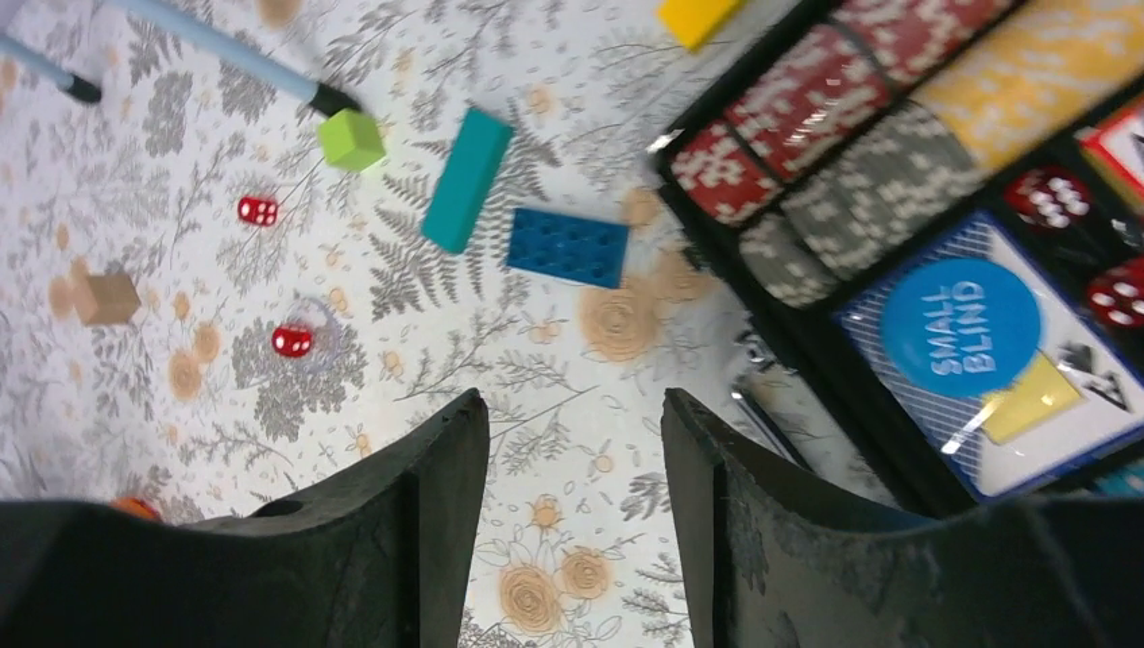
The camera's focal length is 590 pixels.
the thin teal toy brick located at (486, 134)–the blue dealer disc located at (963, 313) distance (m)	0.233
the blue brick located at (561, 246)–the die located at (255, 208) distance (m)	0.224
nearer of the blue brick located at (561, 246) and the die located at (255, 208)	blue brick
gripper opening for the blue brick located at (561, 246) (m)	0.029
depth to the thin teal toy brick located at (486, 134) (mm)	307
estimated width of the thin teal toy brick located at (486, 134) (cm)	2.7
